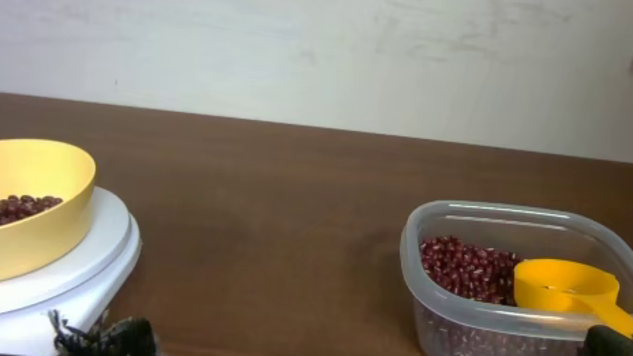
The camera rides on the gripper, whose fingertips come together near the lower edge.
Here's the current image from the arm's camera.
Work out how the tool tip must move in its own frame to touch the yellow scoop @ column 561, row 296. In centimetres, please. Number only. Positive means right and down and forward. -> (11.5, 10.4, 14.5)
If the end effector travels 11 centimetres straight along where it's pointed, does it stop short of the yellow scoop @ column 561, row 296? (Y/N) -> Y.
